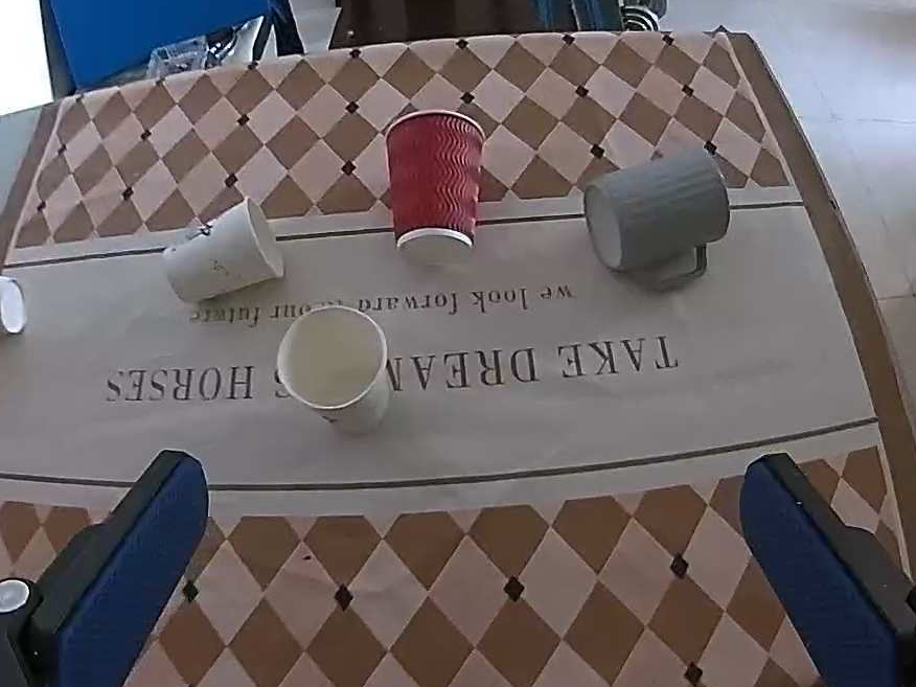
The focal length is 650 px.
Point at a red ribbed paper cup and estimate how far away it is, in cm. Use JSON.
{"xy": [433, 186], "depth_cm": 52.3}
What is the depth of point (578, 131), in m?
0.644
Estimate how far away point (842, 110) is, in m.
1.679
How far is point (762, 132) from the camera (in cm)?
64.4
